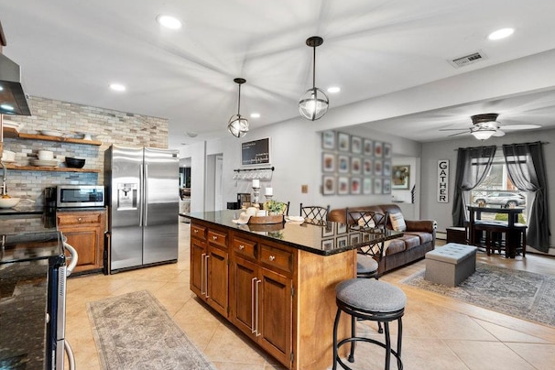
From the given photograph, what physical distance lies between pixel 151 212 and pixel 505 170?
7305 millimetres

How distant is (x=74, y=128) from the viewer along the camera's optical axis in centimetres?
441

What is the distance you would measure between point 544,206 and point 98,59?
7808 millimetres

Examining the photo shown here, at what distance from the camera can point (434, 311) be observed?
2980 millimetres

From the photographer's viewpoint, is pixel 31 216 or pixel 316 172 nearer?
pixel 31 216

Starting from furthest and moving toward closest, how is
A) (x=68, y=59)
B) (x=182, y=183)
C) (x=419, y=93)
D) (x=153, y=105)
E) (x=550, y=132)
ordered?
1. (x=182, y=183)
2. (x=550, y=132)
3. (x=153, y=105)
4. (x=419, y=93)
5. (x=68, y=59)

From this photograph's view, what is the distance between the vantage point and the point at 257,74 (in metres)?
3.25

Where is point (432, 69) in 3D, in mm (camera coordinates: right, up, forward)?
(1653, 1233, 3011)

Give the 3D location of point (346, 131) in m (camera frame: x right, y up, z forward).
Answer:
(1.30, 1.01, 5.30)

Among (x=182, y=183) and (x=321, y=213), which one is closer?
(x=321, y=213)

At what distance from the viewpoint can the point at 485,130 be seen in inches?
171

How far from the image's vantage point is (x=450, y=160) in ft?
22.9

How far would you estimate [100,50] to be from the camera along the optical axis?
2.66 m

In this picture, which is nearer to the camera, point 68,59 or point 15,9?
point 15,9

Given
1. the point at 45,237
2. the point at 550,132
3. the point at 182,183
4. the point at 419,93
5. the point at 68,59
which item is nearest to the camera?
the point at 45,237

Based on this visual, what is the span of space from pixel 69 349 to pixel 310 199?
394cm

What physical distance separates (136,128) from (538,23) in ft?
17.4

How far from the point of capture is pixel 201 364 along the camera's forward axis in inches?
81.2

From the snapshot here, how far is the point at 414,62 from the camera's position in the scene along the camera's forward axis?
2868mm

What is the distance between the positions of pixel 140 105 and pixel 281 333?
159 inches

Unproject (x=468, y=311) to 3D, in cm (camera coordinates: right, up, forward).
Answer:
(201, -134, 298)

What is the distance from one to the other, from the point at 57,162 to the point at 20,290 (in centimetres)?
399

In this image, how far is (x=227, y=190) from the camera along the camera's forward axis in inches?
272
